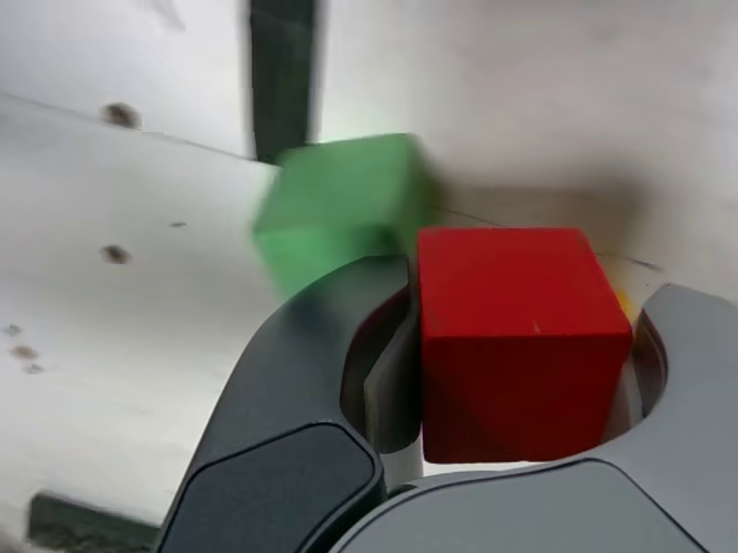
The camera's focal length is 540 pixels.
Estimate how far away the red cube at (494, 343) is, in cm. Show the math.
Physical size ≈ 3.6 cm
Opposite edges: (421, 346), (630, 340)
Apparent size = √((630 - 421)² + (346 - 340)²) = 209 px
Distance from the camera = focal length × physical size / apparent size = 540 × 3.6 / 209 = 9.3 cm
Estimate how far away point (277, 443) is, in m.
0.074
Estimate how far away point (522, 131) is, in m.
0.150
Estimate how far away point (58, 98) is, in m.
0.157
